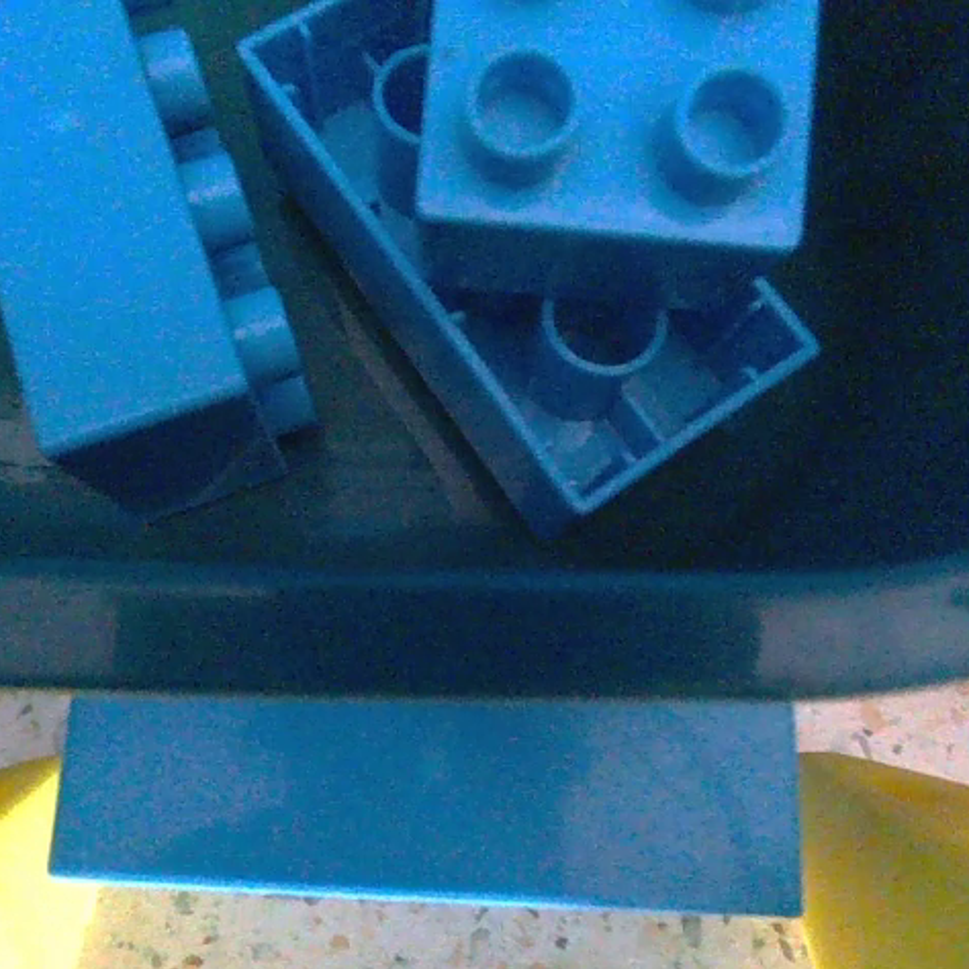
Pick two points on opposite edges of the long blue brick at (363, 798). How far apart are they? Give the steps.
True size ≈ 6.1 cm
Edge pixels: (60, 790), (795, 810)
Size in the image = √((795 - 60)² + (810 - 790)²) = 735 px
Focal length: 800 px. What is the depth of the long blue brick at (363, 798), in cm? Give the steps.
Distance from the camera = focal length × true size / size in the image = 800 × 6.1 / 735 = 6.6 cm
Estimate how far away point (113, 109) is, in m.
0.076
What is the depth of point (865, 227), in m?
0.095
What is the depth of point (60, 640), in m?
0.034
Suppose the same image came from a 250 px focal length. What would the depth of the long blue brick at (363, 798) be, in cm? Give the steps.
Distance from the camera = focal length × true size / size in the image = 250 × 6.1 / 735 = 2.1 cm
